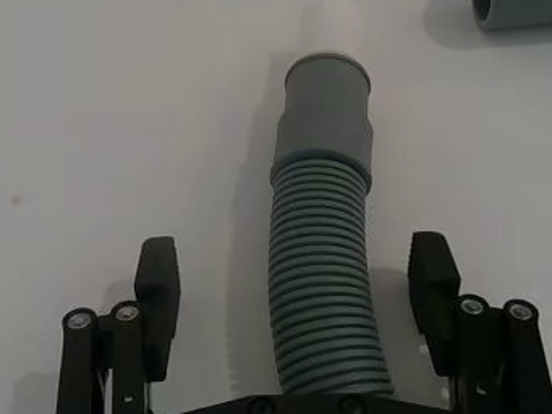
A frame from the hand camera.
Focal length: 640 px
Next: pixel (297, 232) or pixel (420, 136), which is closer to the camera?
Pixel (297, 232).
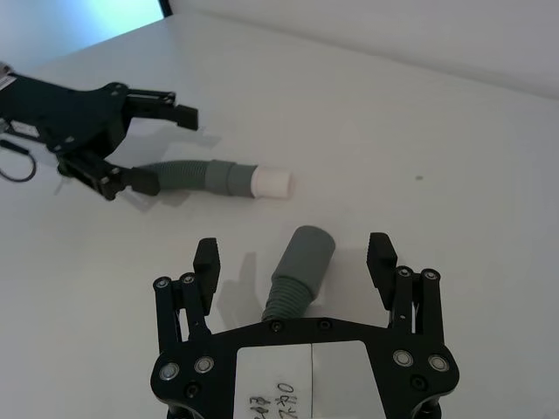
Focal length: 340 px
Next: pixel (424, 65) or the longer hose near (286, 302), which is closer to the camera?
The longer hose near (286, 302).
